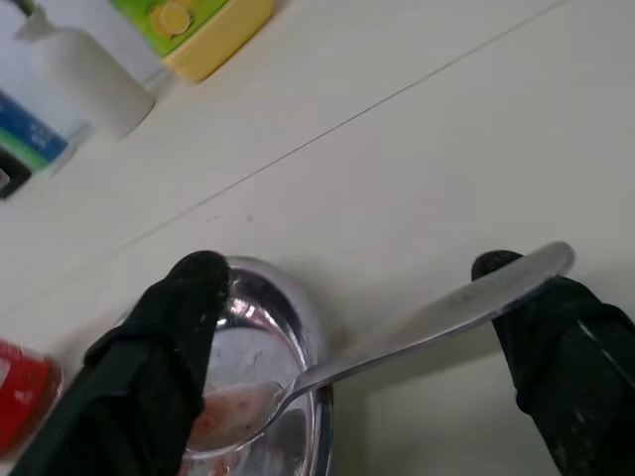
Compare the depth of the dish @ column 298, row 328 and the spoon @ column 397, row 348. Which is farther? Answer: The dish, it's more distant.
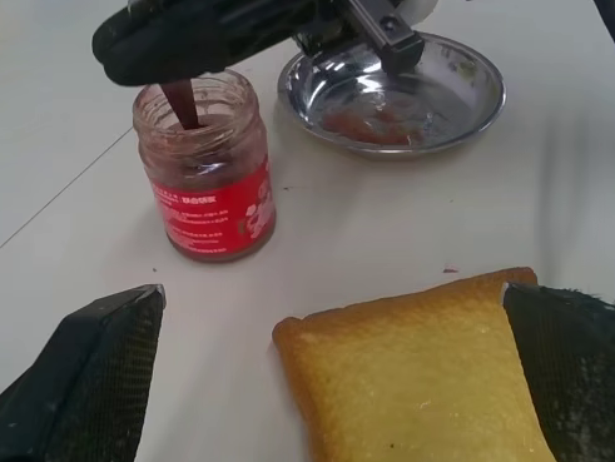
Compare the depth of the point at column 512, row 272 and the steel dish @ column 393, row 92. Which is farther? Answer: The steel dish @ column 393, row 92, it's more distant.
